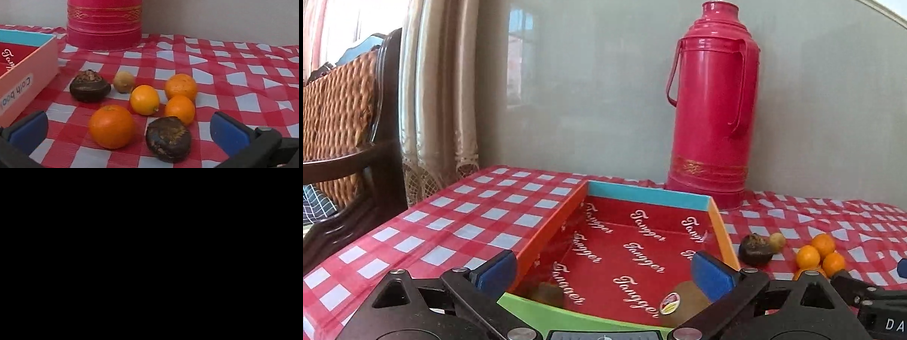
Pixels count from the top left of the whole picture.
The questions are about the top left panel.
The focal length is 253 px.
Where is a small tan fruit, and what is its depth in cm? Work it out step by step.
Location: (124, 82)
Edge pixels: (112, 81), (135, 81)
Apparent span = 135 - 112 = 23 px
Actual span ≈ 2.8 cm
Depth = focal length * actual span / apparent span = 253 * 2.8 / 23 = 30.8 cm
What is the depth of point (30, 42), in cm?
34.7
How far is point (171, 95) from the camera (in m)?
0.28
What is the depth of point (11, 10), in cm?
61.6
